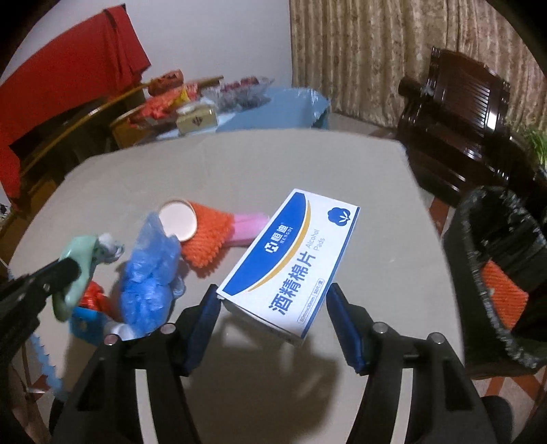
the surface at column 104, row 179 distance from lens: 449 millimeters
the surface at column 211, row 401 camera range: 135 millimeters
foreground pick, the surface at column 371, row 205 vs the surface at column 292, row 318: the surface at column 292, row 318
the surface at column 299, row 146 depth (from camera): 396 millimeters
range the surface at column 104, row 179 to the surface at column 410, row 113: 1469 millimeters
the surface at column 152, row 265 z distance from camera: 184 millimeters
